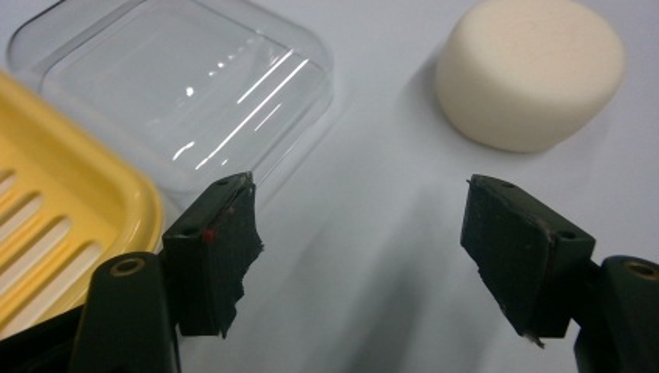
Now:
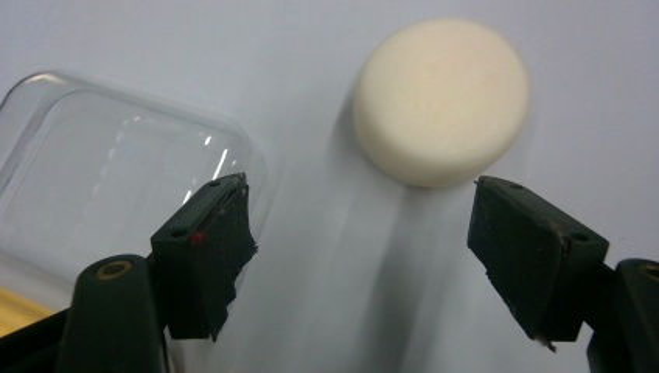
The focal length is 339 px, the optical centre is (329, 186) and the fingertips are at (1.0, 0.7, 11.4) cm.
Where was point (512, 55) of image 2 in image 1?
[607, 28]
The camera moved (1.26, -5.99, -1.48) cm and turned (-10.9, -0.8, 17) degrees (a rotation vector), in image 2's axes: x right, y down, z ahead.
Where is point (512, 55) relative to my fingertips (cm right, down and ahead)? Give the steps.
Same point in image 1: (607, 28)
Lens distortion: small
Corrected for the turn = (607, 28) rotated by (10.9, 0.8, -17) degrees = (578, -153)
Disparity in y = -153 - 55 = -208 px
Pixels from centre = -153 - 186 = -339 px
Depth = (focal length * move down - pixels from centre * move ahead) / disparity = (339 * (-5.99) - (-339) * (-1.48)) / (-208) = (-2030.61 - 501.72) / (-208) = -2532.33 / (-208) = 12.2 cm
Right of the camera = (x - centre x) * depth / focal length = (512 - 329) * 12.2 / 339 = 6.6 cm
Down from the camera = (y - centre y) * depth / focal length = (55 - 186) * 12.2 / 339 = -4.7 cm
Offset = (right, down, depth) - fingertips = (6.6, -4.7, 12.2) - (1.0, 0.7, 11.4) = (5.6, -5.4, 0.8) cm
Is that point where the fingertips would close? no
